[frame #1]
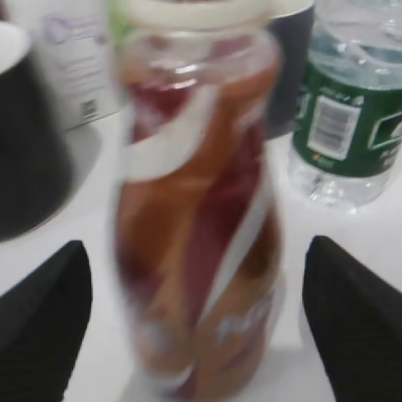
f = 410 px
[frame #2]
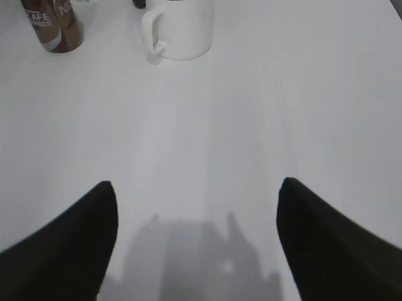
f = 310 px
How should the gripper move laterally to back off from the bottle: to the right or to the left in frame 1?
left

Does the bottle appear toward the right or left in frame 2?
left

